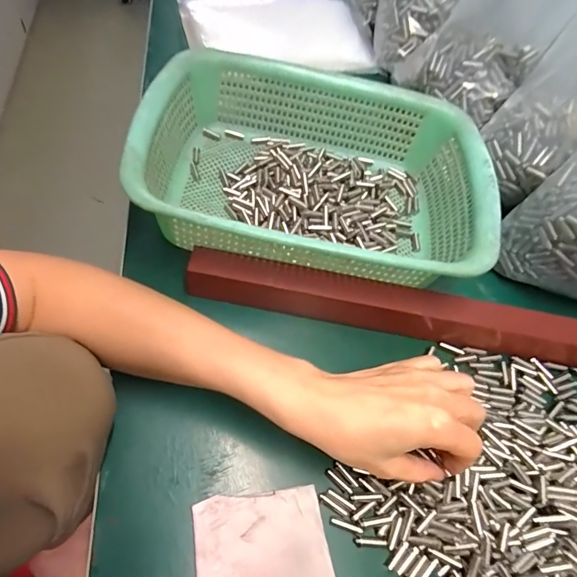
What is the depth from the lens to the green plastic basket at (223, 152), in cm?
35.7
